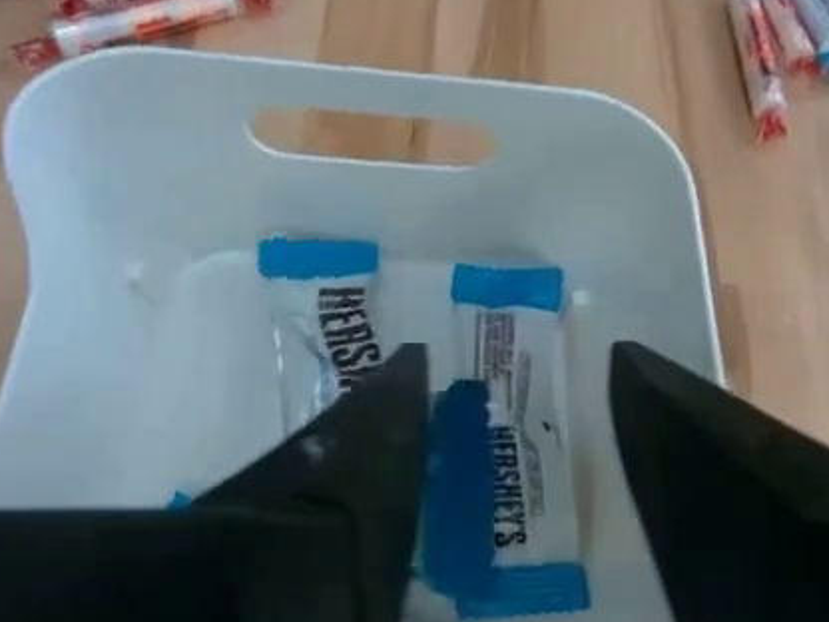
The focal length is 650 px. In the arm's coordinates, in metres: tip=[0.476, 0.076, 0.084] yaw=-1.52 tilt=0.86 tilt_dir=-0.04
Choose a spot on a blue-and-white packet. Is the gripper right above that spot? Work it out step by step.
Blue-and-white packet: pixel (315, 270)
Where the gripper would land: (487, 460)
Gap right in the picture: about -0.049 m
Gap up in the picture: about 0.050 m
Picture right, in the arm's axes = (cos(yaw), sin(yaw)) = (cos(-1.52), sin(-1.52)) = (0.051, -0.999)
Picture up, in the arm's axes = (-sin(yaw), cos(yaw)) = (0.999, 0.051)
Move = gap right * picture right + gap up * picture up = -0.049 * (0.051, -0.999) + 0.050 * (0.999, 0.051) = (0.047, 0.052) m
Goal = tip + move = (0.476, 0.076) + (0.047, 0.052) = (0.523, 0.128) m
Length of the move = sqrt(0.047^2 + 0.052^2) = 0.070 m
Lined up (within 0.02 m)? 0.070 >= 0.02, so no
